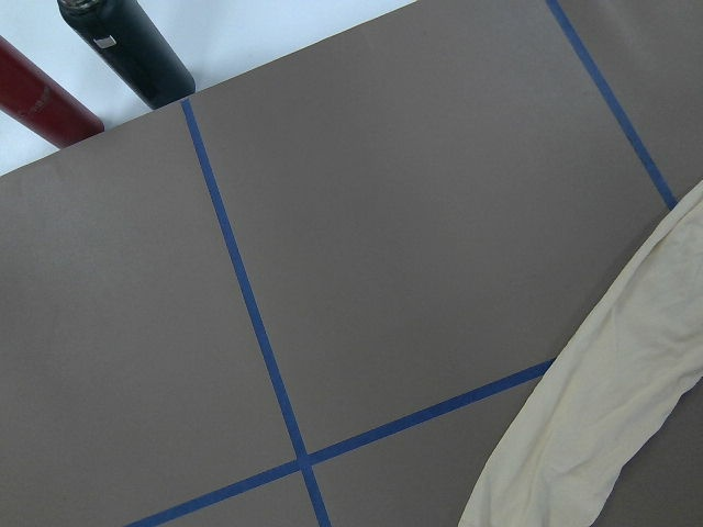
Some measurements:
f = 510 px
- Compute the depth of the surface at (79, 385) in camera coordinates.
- Maybe 19.7 in.
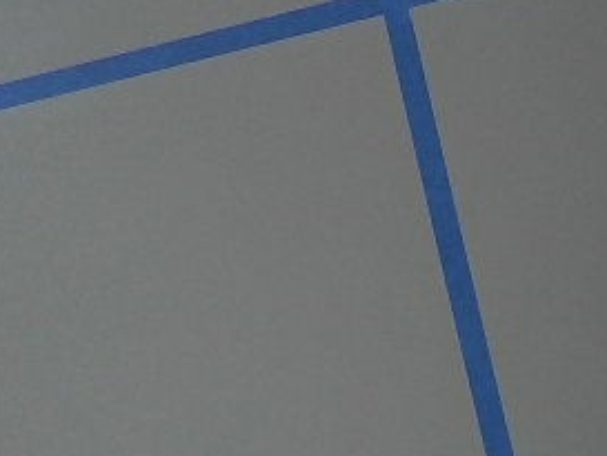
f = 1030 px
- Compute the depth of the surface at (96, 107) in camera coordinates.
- Maybe 16.0 in.
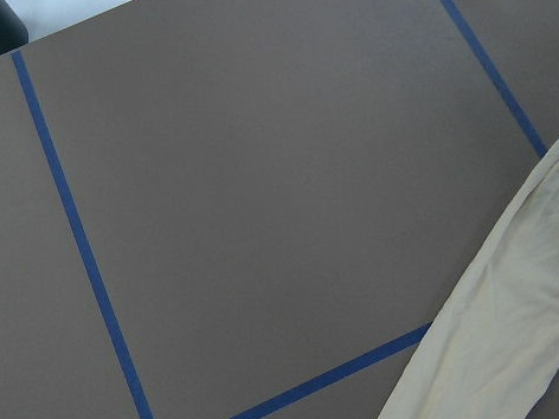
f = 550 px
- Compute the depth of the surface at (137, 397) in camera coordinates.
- Maybe 17.6 in.
